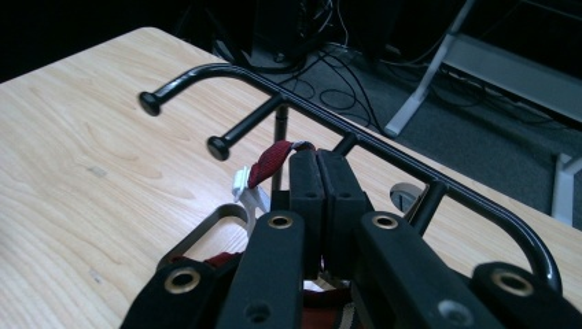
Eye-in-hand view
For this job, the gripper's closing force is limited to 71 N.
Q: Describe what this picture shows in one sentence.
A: A black gripper reaches over a light wood-grain table towards a black tubular metal rack, with a dark red piece of fabric at its fingertips and cables on the floor behind.
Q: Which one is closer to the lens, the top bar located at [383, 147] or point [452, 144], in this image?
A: the top bar located at [383, 147]
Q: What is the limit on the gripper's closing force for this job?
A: The closing force is limited to 71 N.
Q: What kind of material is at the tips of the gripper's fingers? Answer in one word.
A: Fabric
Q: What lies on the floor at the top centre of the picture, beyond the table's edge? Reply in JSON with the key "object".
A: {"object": "black cables"}
